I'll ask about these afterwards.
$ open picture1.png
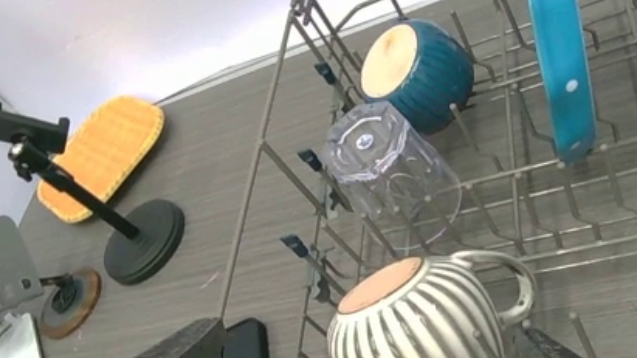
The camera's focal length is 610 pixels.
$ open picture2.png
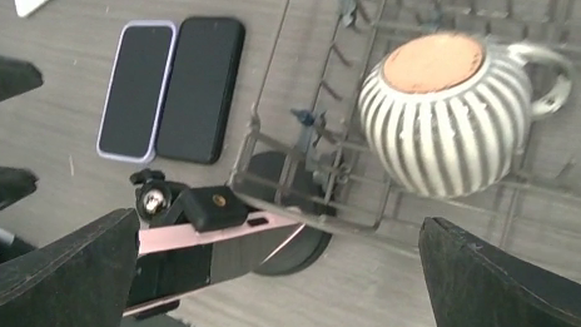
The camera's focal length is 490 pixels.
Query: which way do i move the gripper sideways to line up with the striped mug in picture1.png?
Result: right
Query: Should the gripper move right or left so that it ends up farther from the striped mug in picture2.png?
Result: left
